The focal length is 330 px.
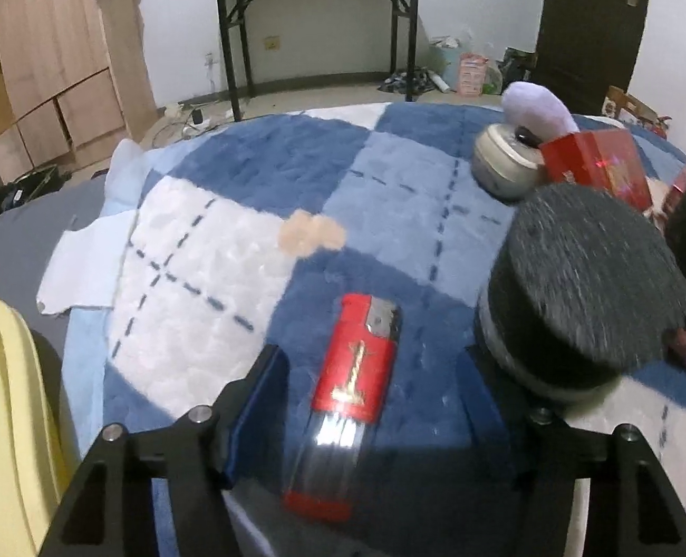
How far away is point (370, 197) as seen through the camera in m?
0.160

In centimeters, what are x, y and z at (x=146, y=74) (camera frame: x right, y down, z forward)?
(-106.4, -105.7, 123.6)

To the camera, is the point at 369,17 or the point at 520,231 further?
the point at 369,17

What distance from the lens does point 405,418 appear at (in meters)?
0.101

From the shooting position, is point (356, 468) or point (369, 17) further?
point (369, 17)

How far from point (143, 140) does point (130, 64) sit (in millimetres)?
415

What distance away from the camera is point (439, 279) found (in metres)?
0.130

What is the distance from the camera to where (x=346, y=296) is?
0.119 meters

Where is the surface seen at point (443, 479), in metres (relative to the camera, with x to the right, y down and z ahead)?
(0.031, 0.066, 0.088)

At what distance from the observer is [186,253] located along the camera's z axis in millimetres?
147

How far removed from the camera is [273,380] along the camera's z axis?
97 millimetres

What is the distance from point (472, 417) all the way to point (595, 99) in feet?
5.943

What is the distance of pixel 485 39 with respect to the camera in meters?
1.334

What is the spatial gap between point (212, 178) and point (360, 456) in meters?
0.168

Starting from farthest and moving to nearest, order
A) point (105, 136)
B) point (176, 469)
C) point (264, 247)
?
point (105, 136)
point (264, 247)
point (176, 469)

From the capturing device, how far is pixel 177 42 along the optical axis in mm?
1187

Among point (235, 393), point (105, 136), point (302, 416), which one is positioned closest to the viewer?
point (235, 393)

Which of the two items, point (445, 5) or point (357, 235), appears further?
point (445, 5)

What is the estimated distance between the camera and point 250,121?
0.734 feet

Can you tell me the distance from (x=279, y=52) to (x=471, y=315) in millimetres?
1755

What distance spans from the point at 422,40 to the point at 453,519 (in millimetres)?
1883

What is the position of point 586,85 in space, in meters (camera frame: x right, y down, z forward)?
(1.216, -0.987, 1.088)
